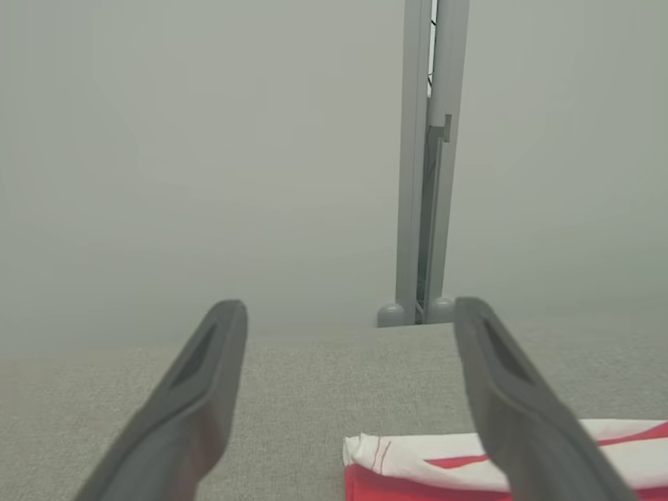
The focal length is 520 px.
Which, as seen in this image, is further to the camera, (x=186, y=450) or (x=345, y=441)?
(x=345, y=441)

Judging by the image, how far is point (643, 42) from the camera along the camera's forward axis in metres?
0.642

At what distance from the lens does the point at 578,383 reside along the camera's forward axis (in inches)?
14.22

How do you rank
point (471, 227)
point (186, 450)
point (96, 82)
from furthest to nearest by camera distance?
point (471, 227) → point (96, 82) → point (186, 450)

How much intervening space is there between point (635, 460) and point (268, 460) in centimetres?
19.7

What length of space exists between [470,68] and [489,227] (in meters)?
0.212

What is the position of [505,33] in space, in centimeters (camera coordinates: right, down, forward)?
(20.8, -26.4, 63.4)

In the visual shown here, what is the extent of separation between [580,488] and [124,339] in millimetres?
747

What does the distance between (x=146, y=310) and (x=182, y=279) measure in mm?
71

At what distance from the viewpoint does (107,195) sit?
0.664 metres

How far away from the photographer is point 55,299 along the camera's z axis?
708mm

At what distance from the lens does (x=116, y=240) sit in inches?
26.94

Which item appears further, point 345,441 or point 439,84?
point 439,84

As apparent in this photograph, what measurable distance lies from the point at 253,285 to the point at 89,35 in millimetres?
352

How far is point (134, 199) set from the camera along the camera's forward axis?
668mm

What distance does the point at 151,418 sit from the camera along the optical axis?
0.076 metres

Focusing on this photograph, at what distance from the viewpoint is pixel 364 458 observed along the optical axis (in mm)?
278

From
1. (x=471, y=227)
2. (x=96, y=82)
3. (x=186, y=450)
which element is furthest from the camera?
(x=471, y=227)

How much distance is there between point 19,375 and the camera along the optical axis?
40.4cm

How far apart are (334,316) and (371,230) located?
0.448 feet

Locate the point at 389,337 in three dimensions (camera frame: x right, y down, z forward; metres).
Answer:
(0.047, 0.075, 0.445)

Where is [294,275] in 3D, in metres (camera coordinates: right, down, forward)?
(-0.054, 0.035, 0.718)
